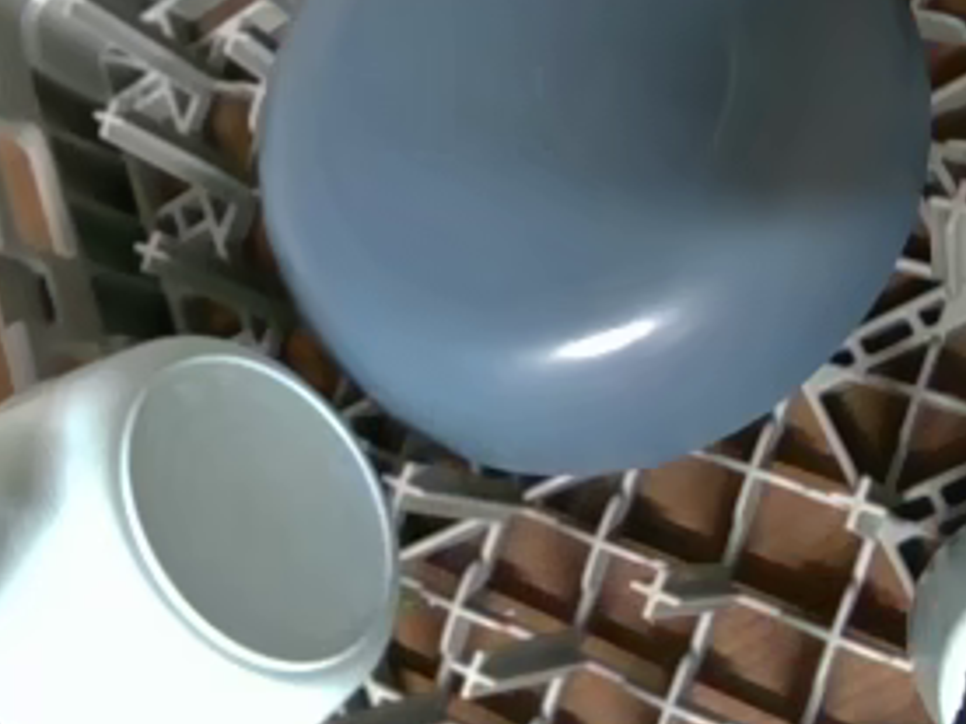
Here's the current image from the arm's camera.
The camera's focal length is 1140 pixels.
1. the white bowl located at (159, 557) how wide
approx. 10.8 cm
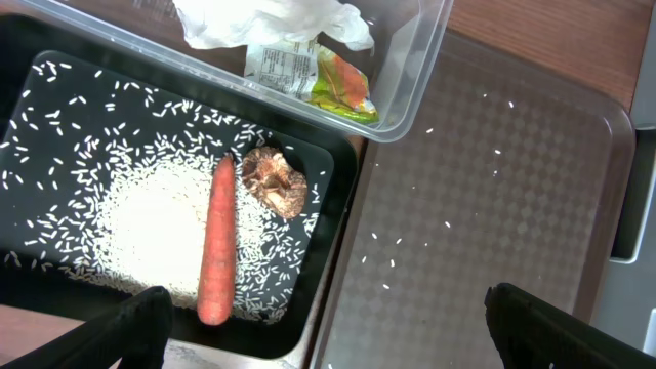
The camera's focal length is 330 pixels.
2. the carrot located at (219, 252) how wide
approx. 2.3 cm
